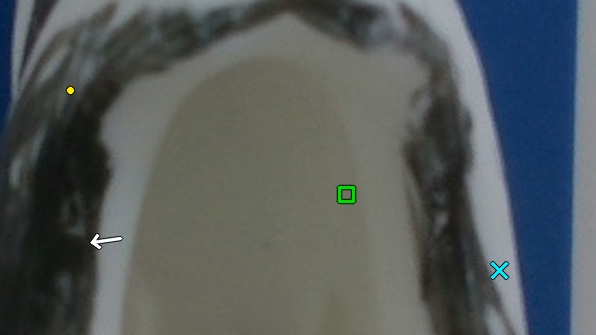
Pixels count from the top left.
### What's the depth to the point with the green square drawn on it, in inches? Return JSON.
{"estimate_in": 3.4}

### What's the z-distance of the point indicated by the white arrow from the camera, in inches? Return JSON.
{"estimate_in": 3.1}

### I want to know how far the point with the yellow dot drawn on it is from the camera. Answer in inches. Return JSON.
{"estimate_in": 3.1}

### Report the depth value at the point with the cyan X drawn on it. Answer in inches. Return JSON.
{"estimate_in": 5.6}

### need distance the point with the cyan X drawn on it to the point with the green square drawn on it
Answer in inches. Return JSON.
{"estimate_in": 2.4}

